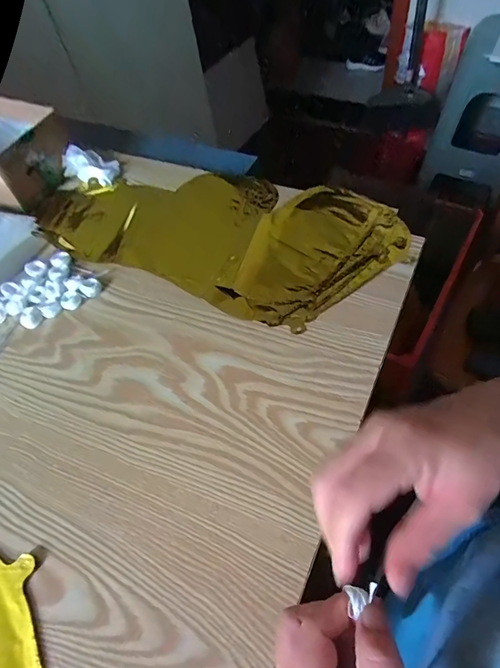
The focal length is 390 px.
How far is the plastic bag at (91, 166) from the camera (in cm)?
54.3
